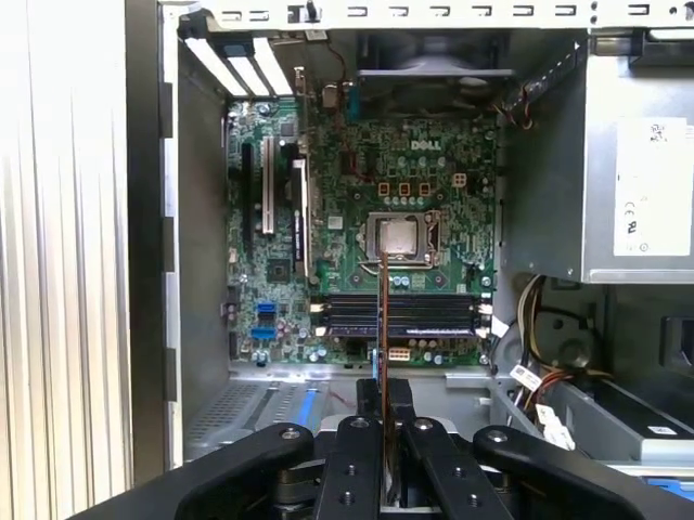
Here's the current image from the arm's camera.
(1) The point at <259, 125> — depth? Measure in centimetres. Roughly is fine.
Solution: approximately 39 centimetres
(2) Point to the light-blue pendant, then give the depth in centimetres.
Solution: not in this picture
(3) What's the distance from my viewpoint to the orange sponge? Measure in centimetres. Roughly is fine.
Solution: no orange sponge in this image
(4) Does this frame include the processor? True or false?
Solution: true
